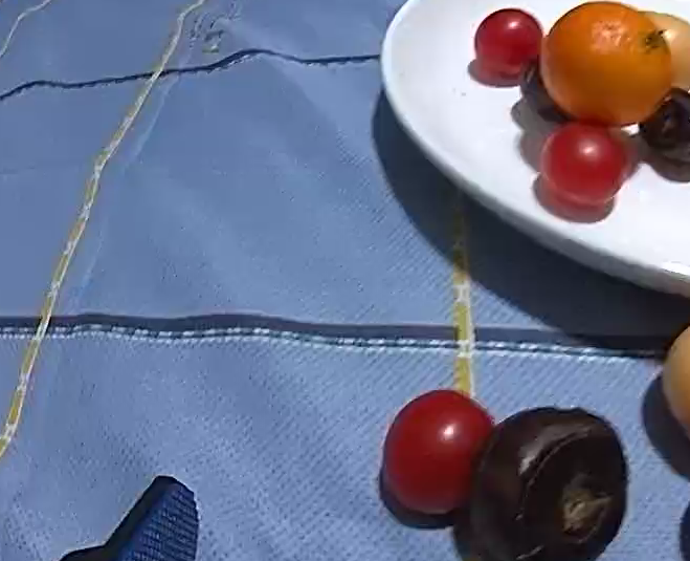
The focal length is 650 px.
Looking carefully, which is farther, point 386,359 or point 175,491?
point 386,359

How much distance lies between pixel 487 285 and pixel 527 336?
23 mm

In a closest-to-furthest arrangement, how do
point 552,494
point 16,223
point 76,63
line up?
point 552,494 < point 16,223 < point 76,63

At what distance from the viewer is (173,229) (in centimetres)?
24.7

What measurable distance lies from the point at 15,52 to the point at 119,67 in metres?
0.115

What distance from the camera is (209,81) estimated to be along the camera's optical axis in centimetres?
31.5

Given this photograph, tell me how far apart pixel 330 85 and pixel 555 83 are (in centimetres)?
12.5

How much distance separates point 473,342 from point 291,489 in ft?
0.231

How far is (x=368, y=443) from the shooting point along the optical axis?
0.585 feet

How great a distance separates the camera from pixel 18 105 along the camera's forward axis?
0.337 metres

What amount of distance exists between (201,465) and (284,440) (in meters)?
0.026

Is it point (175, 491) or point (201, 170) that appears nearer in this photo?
point (175, 491)

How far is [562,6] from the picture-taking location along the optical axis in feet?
1.001

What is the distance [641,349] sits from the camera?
0.182 meters

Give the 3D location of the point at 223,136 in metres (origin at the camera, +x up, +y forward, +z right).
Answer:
(0.064, 0.281, -0.055)

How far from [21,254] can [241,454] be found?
144 mm

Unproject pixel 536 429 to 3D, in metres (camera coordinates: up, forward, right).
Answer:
(-0.033, 0.135, 0.042)

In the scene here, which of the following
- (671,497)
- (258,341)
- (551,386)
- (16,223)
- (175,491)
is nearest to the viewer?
(175,491)

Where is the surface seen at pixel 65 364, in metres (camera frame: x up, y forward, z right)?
(-0.028, 0.214, -0.101)

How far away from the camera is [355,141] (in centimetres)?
26.3

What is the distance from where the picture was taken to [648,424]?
166 millimetres

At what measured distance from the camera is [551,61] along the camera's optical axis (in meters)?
0.198

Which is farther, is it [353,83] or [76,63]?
[76,63]
